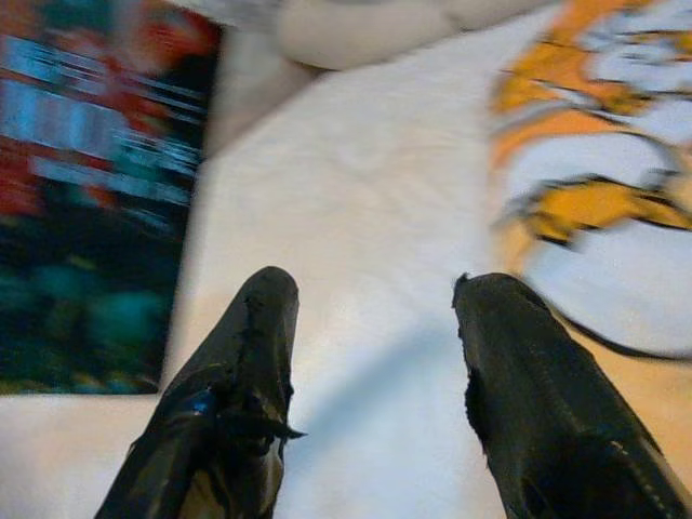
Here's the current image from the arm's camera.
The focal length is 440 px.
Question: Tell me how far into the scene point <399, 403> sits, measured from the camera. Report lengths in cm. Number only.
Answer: 31.5

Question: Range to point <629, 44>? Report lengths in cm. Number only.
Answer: 59.3

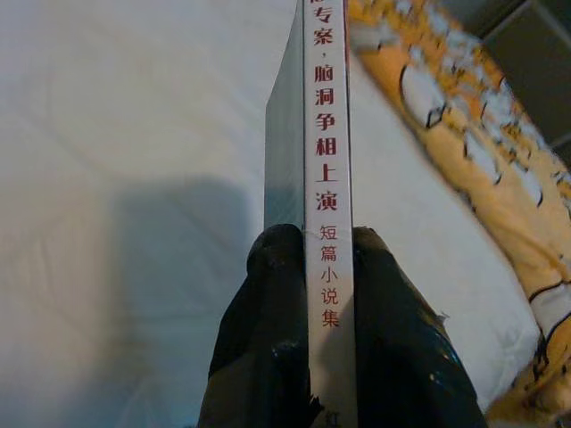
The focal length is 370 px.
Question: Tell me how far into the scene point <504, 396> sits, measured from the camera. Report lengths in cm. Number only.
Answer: 55.7

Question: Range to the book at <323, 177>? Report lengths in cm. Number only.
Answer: 7.7

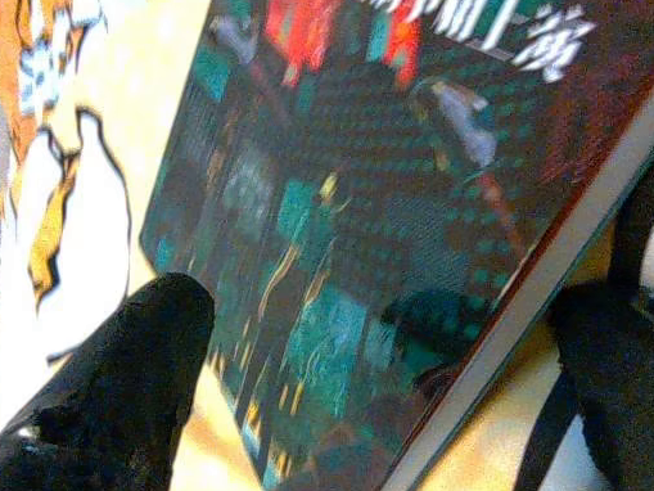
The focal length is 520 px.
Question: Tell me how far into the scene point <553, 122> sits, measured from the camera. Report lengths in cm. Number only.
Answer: 7.5

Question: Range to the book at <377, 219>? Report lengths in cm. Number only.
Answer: 10.9

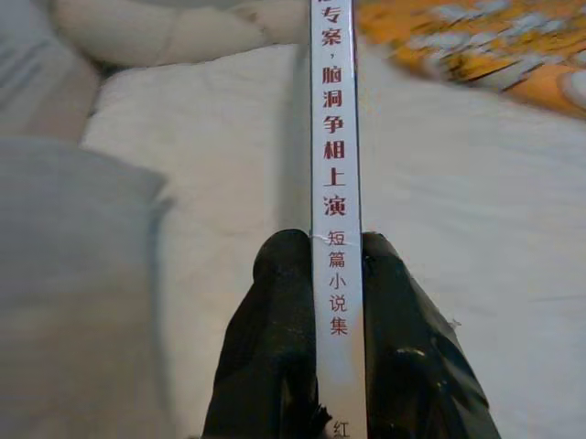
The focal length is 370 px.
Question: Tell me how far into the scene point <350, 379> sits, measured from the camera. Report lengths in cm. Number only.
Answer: 7.0

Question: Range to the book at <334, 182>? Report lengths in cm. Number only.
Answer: 8.1

